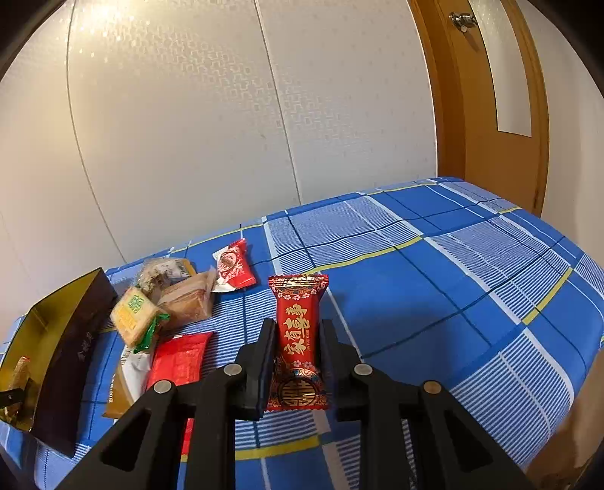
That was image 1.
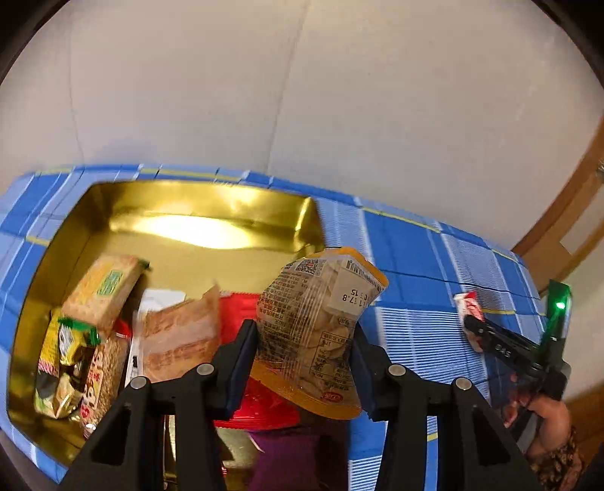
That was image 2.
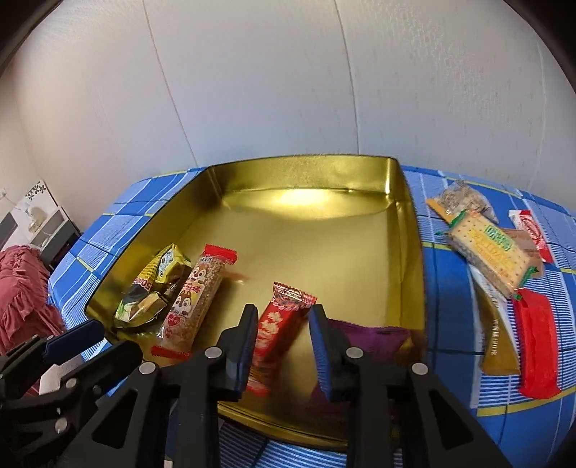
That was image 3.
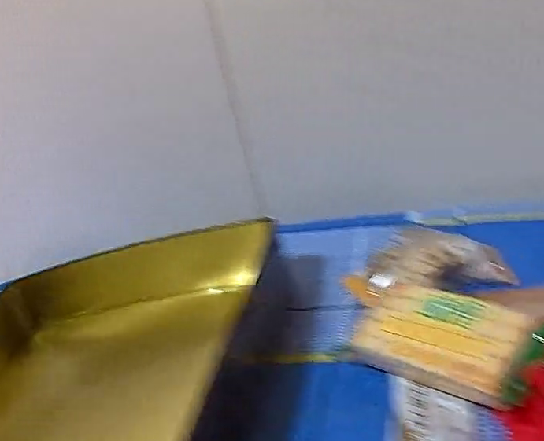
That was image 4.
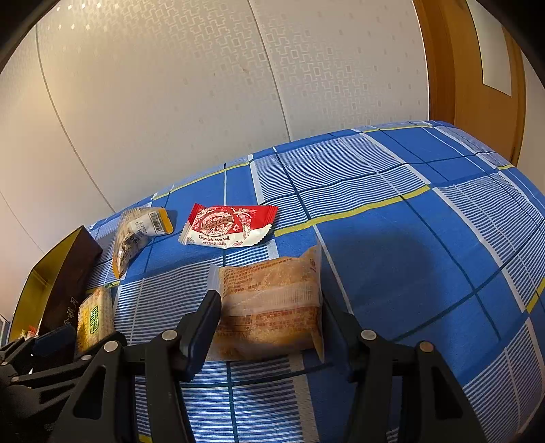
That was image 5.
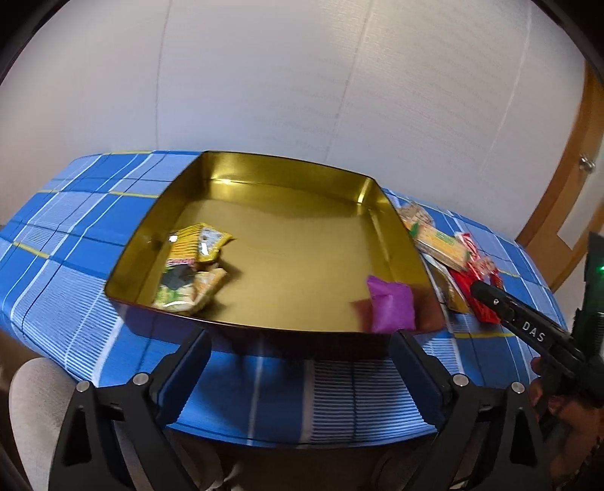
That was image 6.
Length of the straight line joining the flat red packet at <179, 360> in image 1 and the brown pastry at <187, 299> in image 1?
I get 64 millimeters.
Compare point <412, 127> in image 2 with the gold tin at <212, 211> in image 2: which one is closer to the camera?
The closer one is the gold tin at <212, 211> in image 2.
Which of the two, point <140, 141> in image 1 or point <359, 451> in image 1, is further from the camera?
It would be point <140, 141> in image 1.
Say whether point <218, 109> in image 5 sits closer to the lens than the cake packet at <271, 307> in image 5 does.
nope
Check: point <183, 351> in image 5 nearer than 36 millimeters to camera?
nope
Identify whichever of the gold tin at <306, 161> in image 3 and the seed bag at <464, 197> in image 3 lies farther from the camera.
Probably the gold tin.
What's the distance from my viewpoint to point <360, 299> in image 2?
Maybe 111 millimeters.
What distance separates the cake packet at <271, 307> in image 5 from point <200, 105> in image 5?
They're about 321 millimeters apart.
